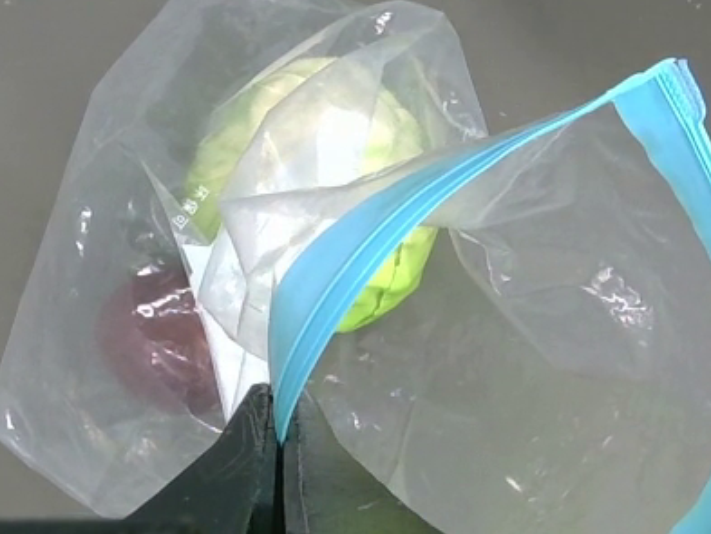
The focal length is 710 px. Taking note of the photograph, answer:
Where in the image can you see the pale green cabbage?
[293,149]

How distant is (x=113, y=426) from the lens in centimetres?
29.6

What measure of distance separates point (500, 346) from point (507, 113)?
10.8 centimetres

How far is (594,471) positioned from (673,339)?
0.07m

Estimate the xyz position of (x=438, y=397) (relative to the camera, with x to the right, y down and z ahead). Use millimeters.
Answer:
(37, 59, 321)

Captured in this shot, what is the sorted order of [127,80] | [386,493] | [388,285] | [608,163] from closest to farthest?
[386,493] → [388,285] → [127,80] → [608,163]

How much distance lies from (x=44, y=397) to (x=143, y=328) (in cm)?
5.6

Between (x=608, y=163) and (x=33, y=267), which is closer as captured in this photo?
(x=33, y=267)

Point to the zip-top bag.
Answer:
(541, 366)

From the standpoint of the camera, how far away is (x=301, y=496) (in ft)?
0.29

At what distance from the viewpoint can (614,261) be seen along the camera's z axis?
0.34m

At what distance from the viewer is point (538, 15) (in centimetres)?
34.8

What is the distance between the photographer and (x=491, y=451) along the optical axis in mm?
323

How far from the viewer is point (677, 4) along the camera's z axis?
36.0 centimetres

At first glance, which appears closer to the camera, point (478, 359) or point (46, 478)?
point (46, 478)

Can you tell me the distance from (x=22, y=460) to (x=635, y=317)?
28.4 centimetres

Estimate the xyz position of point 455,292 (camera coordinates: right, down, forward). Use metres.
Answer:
(0.044, 0.012, 0.328)

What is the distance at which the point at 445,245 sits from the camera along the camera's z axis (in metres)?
0.33

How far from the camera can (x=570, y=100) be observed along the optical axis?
346 millimetres
